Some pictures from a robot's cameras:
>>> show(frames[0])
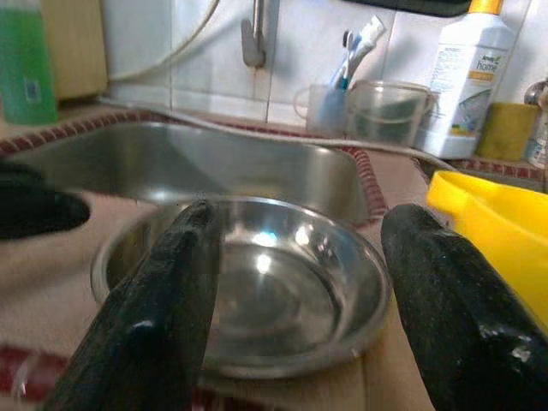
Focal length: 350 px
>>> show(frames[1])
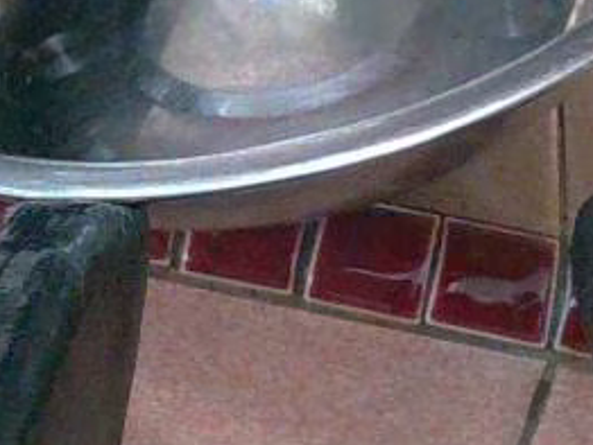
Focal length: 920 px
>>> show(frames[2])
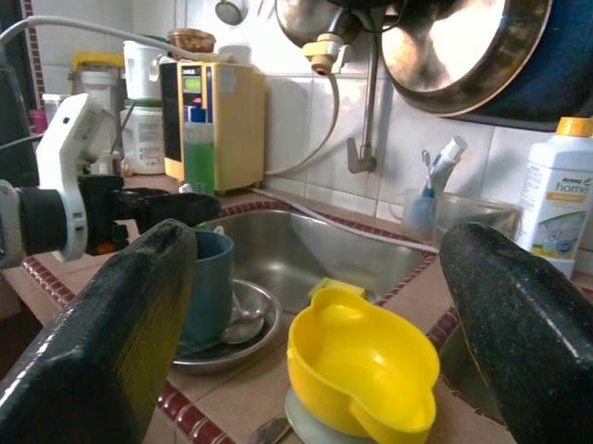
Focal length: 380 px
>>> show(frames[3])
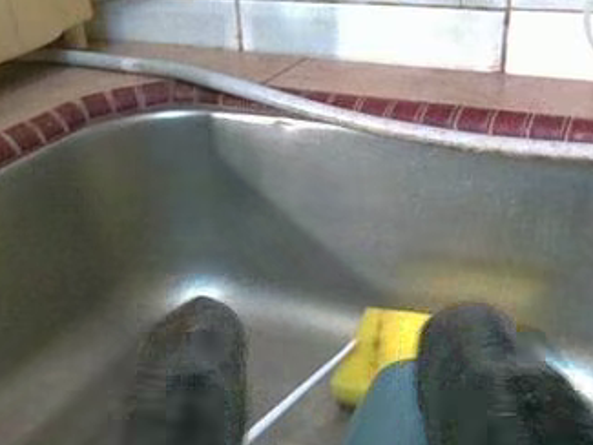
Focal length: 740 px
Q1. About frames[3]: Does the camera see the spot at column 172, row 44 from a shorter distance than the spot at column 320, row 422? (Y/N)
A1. N

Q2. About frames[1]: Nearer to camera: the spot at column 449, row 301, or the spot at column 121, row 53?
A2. the spot at column 449, row 301

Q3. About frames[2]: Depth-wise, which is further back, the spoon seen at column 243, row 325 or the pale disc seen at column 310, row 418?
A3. the spoon

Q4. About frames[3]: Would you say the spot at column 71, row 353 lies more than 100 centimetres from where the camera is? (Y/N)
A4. N

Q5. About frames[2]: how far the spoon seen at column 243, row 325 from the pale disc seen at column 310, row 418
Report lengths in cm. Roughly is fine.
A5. 13 centimetres

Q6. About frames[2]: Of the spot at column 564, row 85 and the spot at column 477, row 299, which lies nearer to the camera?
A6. the spot at column 477, row 299

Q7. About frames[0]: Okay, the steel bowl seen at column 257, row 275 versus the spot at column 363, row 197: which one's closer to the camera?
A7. the steel bowl seen at column 257, row 275

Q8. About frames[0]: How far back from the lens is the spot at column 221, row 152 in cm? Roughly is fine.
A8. 60 centimetres

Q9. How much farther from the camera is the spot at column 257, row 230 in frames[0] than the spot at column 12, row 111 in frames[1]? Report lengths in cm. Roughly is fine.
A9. 7 centimetres

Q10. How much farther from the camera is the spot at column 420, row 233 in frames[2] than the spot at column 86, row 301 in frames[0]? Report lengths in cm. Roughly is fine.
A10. 49 centimetres

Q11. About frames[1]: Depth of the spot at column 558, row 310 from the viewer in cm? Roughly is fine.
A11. 14 centimetres

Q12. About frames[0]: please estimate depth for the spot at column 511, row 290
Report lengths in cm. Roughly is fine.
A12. 6 centimetres

